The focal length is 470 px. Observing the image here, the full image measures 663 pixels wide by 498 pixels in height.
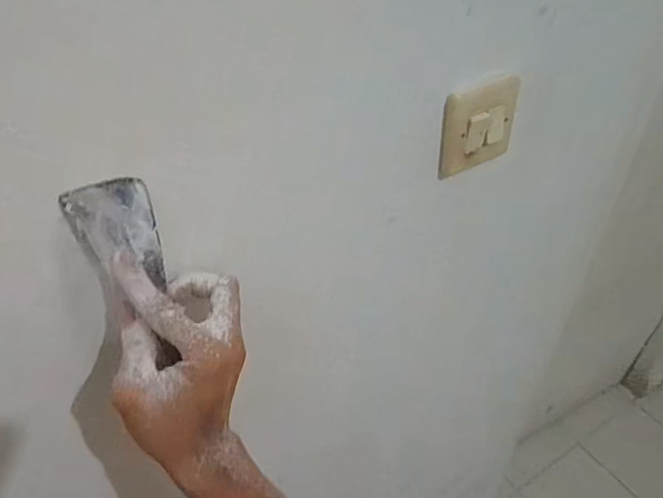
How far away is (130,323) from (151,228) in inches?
2.57

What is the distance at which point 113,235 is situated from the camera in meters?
0.293

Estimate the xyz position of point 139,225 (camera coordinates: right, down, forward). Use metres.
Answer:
(-0.123, -0.015, 0.301)

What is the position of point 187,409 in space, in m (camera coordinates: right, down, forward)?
(-0.091, 0.102, 0.298)

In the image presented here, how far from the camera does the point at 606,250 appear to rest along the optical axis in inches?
64.94

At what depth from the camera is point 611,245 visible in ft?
5.304

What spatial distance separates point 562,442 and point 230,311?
1.660m

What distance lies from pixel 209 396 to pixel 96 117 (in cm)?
45.8

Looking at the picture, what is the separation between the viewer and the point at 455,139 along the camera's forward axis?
0.419 meters

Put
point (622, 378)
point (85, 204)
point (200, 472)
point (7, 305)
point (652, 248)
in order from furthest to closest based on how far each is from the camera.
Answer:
point (622, 378)
point (652, 248)
point (7, 305)
point (200, 472)
point (85, 204)

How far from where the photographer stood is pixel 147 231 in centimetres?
30.4

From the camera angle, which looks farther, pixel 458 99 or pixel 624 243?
pixel 624 243

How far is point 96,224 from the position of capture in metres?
0.286

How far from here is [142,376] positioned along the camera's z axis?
0.299 metres

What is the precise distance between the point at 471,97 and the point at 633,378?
1.679 m

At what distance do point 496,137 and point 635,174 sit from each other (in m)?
1.317

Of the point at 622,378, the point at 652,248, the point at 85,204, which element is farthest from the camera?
the point at 622,378

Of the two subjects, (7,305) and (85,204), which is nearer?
(85,204)

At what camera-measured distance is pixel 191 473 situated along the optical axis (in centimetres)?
31.0

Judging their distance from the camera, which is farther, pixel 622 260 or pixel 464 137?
pixel 622 260

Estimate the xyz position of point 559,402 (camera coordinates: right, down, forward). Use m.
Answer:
(0.831, 0.560, 1.713)

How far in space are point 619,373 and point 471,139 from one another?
1.660m

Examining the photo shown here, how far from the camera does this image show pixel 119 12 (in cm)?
54.6
